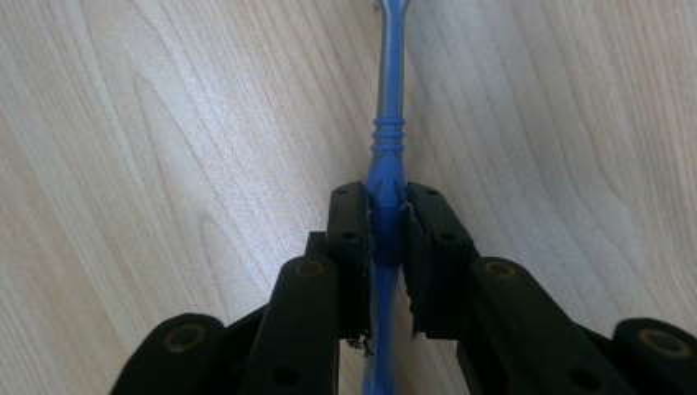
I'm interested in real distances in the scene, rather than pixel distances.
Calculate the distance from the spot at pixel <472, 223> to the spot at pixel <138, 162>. 0.113 m
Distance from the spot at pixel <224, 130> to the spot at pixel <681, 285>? 0.163 m
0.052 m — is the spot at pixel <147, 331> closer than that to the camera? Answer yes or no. no
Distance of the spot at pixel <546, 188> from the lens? 0.118 m
